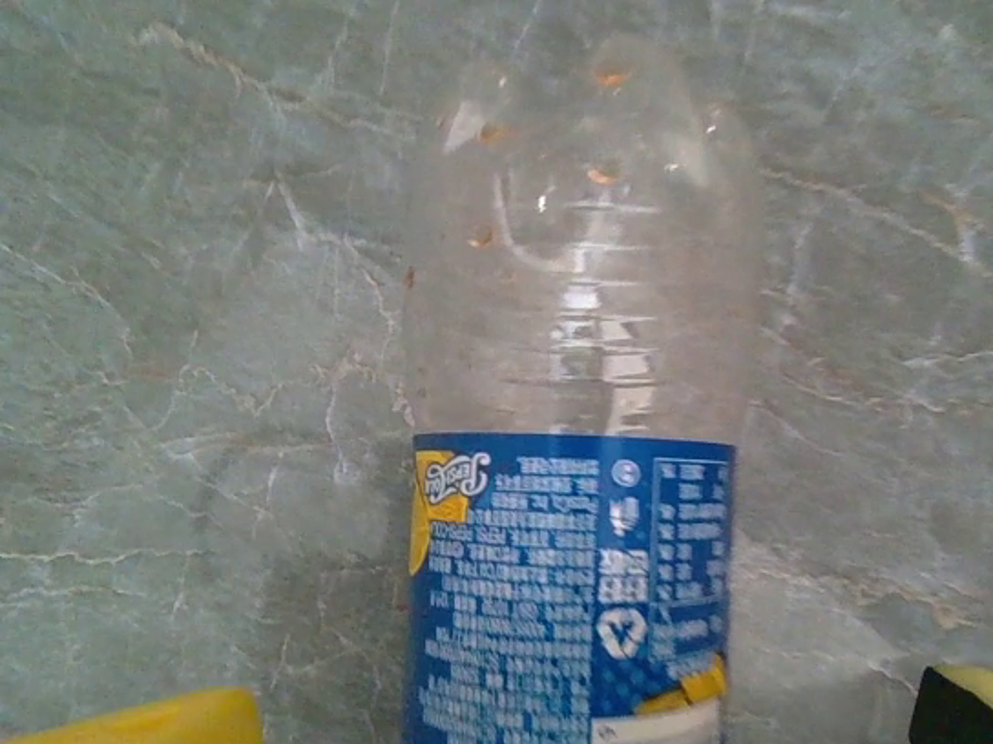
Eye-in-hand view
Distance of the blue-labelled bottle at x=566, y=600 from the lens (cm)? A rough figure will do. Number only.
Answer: 10
